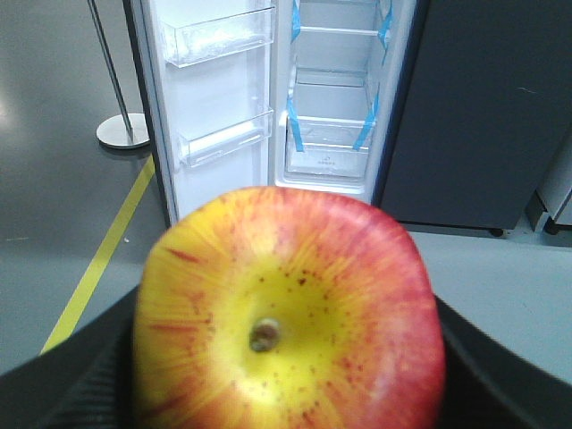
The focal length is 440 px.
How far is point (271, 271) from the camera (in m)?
0.09
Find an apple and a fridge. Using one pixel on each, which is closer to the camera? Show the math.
Apple: pixel (287, 310), depth ~ 8.8 cm
Fridge: pixel (264, 91), depth ~ 124.4 cm
Comparison: 8.8 < 124.4
Closer to the camera: apple
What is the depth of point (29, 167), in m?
1.83
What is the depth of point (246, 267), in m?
0.09
